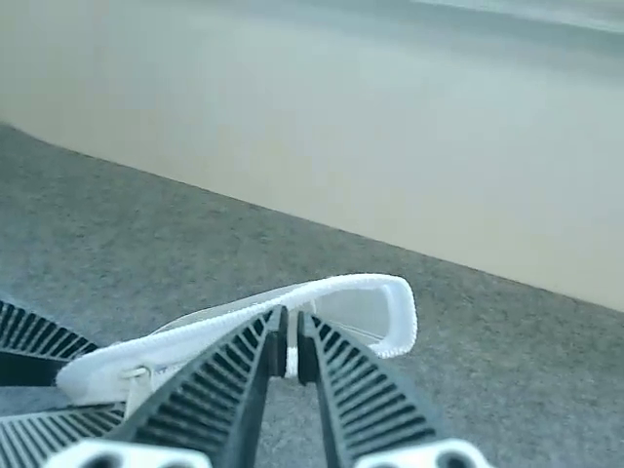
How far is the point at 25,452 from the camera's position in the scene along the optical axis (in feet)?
0.427

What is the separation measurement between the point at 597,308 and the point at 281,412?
1.183 feet

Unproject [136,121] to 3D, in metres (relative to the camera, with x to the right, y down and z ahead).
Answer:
(-0.238, -0.144, 0.562)

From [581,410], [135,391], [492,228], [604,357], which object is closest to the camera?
[135,391]

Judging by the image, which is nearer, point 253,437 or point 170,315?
point 253,437

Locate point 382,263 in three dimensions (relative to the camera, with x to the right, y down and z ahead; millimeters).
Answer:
(64, 32, 475)

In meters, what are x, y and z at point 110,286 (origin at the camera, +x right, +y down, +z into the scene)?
(-0.183, 0.045, 0.380)

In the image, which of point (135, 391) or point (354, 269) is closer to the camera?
point (135, 391)

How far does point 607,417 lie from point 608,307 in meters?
0.174

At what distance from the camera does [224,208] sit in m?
0.530

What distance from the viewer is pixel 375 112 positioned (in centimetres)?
46.4

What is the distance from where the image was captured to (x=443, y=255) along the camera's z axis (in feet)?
1.654

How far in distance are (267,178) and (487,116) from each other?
256mm

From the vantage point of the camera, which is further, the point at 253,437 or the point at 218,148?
the point at 218,148

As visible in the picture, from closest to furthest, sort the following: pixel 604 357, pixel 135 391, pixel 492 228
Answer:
pixel 135 391 < pixel 604 357 < pixel 492 228

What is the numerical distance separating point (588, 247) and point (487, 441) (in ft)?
0.850

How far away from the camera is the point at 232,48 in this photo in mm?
476

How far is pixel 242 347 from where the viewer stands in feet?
0.362

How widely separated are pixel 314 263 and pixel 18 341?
1.037 feet

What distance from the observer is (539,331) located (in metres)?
0.414

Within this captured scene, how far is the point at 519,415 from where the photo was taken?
0.321 m

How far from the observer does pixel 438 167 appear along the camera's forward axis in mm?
469

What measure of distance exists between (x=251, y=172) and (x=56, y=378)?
1.284 feet
